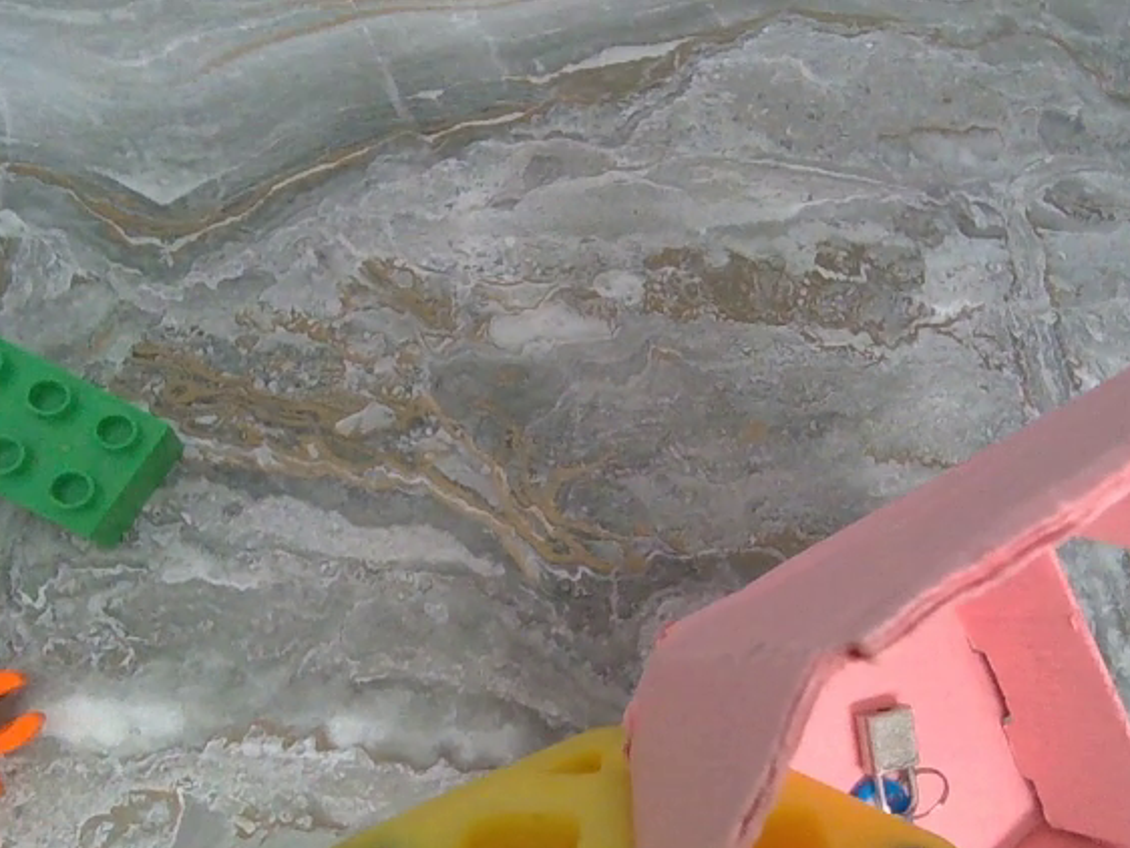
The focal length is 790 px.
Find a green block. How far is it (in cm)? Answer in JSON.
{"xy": [65, 447], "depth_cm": 18.2}
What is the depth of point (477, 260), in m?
0.249
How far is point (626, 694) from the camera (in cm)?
22.9
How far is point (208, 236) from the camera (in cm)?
22.4
